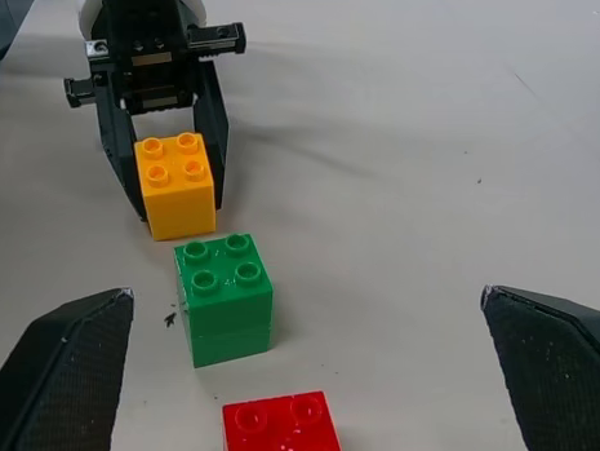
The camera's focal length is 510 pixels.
<question>Which one is more distant from the lens: pixel <536, 401> or pixel <293, 374>?</question>
<answer>pixel <293, 374></answer>
<question>Please determine whether pixel <221, 306> is closer to the camera than pixel <161, 93>. Return a boolean.</question>
<answer>true</answer>
<question>Depth reading at pixel <580, 125>? A rough figure will do.</question>
<answer>35 cm</answer>
<question>Check whether the distance from the camera to pixel <558, 388> is below 4 cm. Return a boolean.</question>
<answer>false</answer>
<question>Tell me the distance from the camera to pixel <368, 327>. A rough figure will do.</question>
<answer>21 cm</answer>
